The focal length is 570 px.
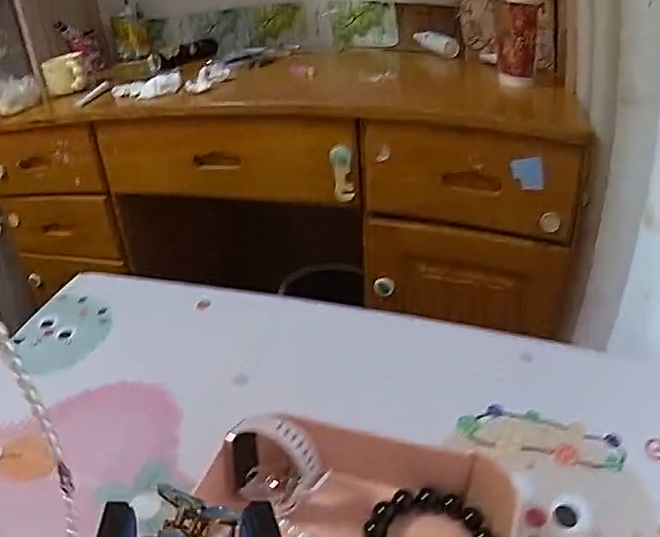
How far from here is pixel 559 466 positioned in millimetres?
351

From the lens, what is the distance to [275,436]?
0.29m

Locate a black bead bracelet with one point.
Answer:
(440, 520)

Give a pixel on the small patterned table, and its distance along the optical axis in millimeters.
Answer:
(370, 335), 471 millimeters

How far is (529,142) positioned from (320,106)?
30.6 cm

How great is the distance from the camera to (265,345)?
46.5 centimetres

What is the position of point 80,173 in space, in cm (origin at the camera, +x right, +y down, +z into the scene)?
(-47.3, -19.9, 102.1)

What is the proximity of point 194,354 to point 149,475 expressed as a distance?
0.421 ft

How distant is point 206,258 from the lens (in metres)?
1.36

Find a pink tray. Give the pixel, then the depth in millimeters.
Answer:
[491,474], 299 millimeters

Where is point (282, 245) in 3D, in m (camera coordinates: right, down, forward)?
(-0.117, -0.057, 1.428)

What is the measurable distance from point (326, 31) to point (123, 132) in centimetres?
58.8

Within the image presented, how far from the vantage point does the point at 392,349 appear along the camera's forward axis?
45.6 centimetres

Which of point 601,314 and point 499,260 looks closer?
point 601,314

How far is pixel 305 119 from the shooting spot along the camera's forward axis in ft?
2.78

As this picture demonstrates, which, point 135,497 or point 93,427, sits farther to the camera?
point 93,427

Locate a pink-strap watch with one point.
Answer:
(292, 465)

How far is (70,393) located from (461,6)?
40.59 inches

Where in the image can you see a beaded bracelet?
(546, 442)

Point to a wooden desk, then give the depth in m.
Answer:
(278,104), 0.844 m

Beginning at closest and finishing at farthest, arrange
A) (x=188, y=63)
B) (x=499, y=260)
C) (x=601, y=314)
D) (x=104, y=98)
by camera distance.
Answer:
1. (x=601, y=314)
2. (x=499, y=260)
3. (x=104, y=98)
4. (x=188, y=63)

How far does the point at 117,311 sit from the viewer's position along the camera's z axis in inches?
20.25

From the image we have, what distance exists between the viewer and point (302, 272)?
1356 millimetres
